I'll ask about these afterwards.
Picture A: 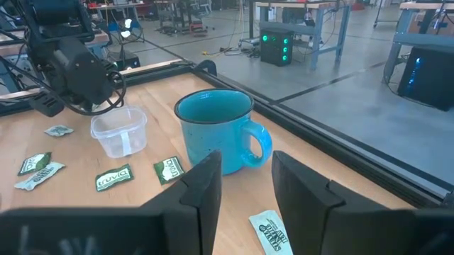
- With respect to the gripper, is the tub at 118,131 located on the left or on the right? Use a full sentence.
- Measured against the claw, the tub at 118,131 lies left.
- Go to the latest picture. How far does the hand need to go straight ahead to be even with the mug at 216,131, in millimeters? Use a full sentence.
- Moving straight along its axis, the tool tip reaches the level of the mug at 216,131 after 178 mm.
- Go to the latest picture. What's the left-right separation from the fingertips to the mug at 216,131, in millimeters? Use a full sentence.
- To line the gripper up with the mug at 216,131, it needs to move 24 mm left.
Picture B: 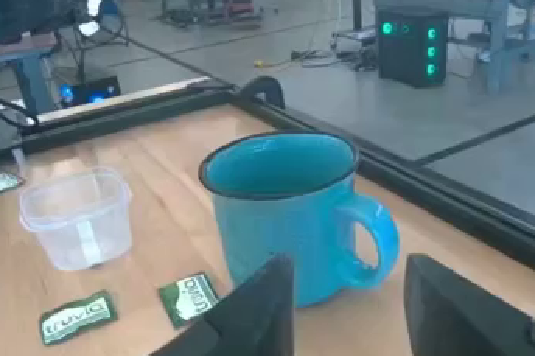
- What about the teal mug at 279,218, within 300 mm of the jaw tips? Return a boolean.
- True
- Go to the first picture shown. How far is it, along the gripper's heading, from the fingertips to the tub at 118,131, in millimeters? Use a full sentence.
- Ignoring sideways offset, the tub at 118,131 is ahead of the fingertips along the gripper's axis by 237 mm.
